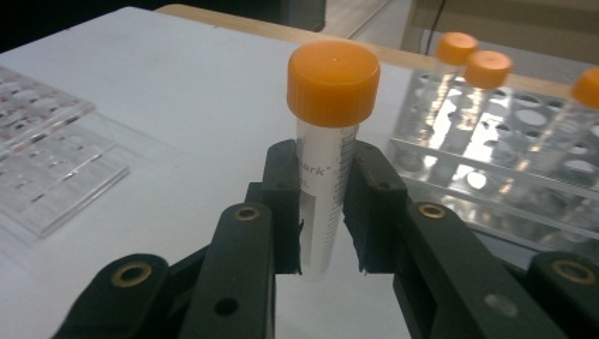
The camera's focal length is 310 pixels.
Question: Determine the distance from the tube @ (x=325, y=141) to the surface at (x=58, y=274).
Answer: 0.229 m

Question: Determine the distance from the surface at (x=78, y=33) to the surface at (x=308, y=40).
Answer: 0.368 m

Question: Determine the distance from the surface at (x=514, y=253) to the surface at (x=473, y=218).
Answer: 0.038 m

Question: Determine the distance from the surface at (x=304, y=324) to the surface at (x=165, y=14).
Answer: 0.561 m

